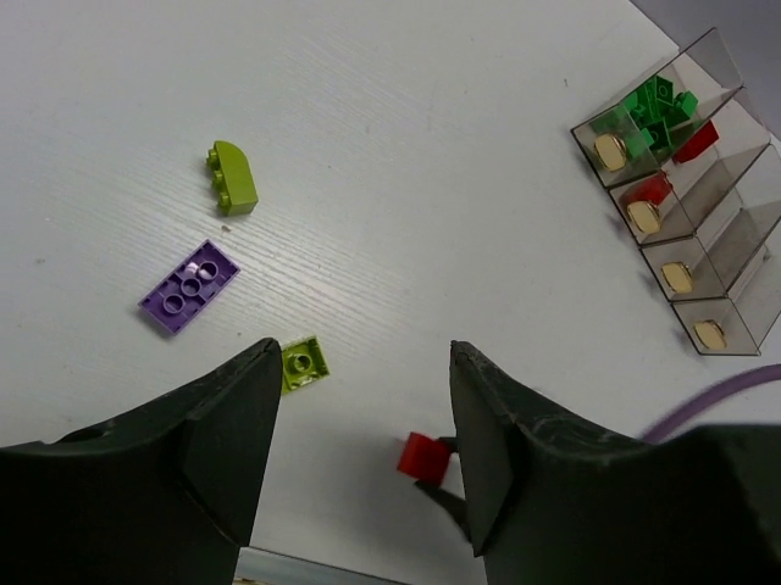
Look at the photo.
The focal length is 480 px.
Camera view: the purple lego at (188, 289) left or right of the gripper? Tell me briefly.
Left for the purple lego at (188, 289).
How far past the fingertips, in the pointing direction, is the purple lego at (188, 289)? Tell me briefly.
Approx. 0.132 metres.
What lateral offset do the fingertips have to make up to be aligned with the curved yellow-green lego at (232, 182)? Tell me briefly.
About 0.101 metres left.
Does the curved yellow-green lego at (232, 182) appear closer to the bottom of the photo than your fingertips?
No.
